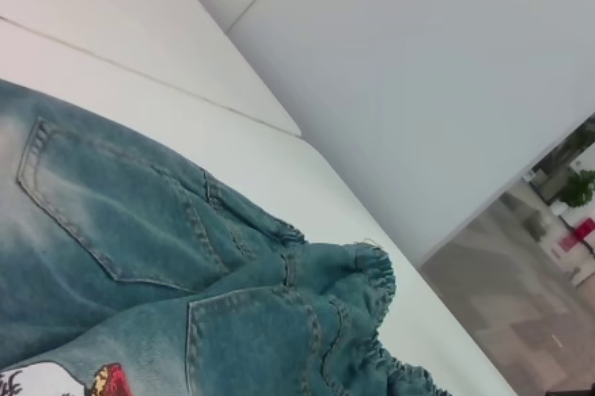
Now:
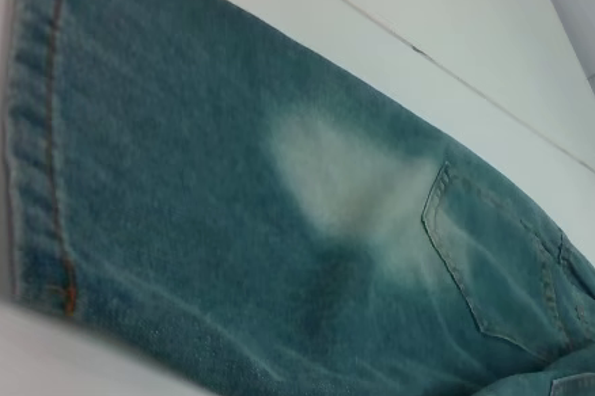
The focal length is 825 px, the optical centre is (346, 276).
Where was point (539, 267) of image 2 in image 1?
[183, 208]
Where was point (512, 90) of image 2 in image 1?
[130, 47]
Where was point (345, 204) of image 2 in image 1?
out of view
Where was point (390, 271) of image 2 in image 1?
out of view
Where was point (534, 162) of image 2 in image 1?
[168, 112]
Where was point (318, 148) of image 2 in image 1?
out of view
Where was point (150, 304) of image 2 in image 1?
out of view
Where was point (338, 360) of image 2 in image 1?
out of view
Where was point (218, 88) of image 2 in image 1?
out of view
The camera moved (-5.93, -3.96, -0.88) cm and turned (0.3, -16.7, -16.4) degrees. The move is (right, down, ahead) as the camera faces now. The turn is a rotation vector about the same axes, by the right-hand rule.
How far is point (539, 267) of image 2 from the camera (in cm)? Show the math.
Same point in image 1: (183, 208)
Lens distortion: small
Corrected for the turn = (183, 208) rotated by (-0.3, 16.7, 16.4) degrees = (447, 204)
Parallax in x = 447 - 539 = -92 px
Pixels from centre = 447 - 346 = 101 px
Depth = (focal length · move right - pixels from centre · move ahead) / parallax = (825 · (-5.93) - 101 · (-0.88)) / (-92) = (-4892.25 - (-88.88)) / (-92) = -4803.37 / (-92) = 52.2 cm
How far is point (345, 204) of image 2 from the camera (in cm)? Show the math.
Same point in image 1: out of view, so can't triangulate
Depth ≈ 37.9 cm
